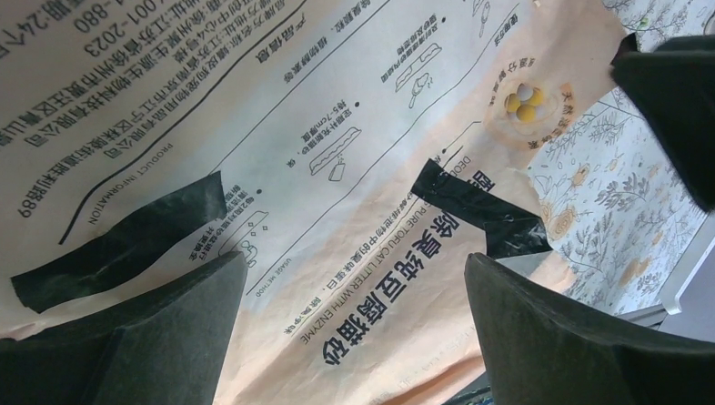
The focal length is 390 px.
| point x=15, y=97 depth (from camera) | 3.8 inches. |
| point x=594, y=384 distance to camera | 2.7 inches. |
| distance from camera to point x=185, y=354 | 3.9 inches. |
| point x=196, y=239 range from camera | 5.4 inches. |
